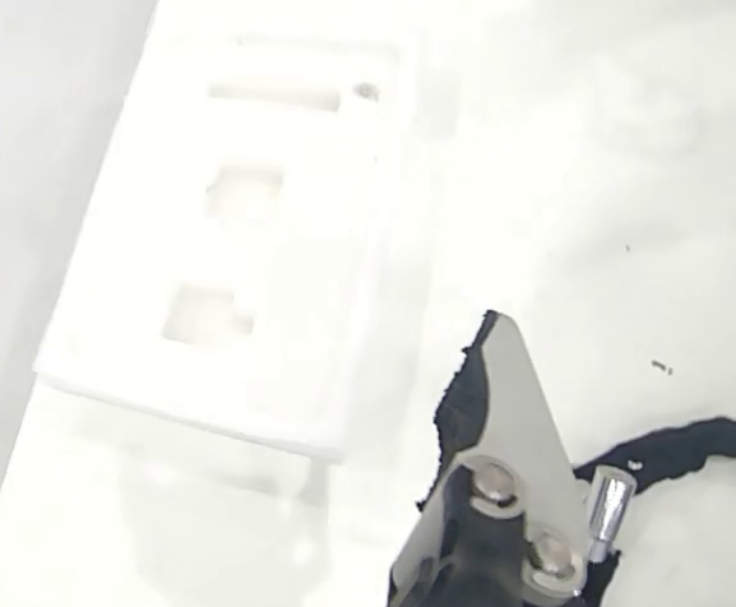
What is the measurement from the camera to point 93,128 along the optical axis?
3.698 ft

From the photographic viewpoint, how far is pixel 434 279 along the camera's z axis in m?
0.437

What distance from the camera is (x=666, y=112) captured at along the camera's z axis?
490 millimetres

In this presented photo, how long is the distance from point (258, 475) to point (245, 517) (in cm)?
2.6

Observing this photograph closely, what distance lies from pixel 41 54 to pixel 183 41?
0.969 meters

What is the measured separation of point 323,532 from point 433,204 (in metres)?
0.231

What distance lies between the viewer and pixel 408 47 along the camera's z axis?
0.447 meters

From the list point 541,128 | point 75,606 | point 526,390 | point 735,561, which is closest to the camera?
point 526,390

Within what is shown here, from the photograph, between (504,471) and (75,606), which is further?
(75,606)

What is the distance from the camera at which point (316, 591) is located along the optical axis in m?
0.365

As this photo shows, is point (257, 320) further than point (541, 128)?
No

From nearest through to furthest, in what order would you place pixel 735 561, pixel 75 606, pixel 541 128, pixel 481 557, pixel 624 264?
pixel 481 557
pixel 75 606
pixel 735 561
pixel 624 264
pixel 541 128

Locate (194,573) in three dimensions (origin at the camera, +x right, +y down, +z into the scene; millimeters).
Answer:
(-101, 164, 359)

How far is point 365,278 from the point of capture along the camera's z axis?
0.388 m

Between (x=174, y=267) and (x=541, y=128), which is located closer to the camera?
(x=174, y=267)

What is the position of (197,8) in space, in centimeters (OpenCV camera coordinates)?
(-13.8, -25.3, 49.7)

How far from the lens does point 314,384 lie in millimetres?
367

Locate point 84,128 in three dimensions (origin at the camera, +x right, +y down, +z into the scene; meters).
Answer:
(-0.550, -0.356, 1.125)

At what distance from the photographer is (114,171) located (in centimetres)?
40.0

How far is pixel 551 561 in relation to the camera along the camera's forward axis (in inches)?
3.59

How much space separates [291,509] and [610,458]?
183 millimetres

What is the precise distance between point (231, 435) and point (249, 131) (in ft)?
0.694

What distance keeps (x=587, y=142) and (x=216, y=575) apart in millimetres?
381
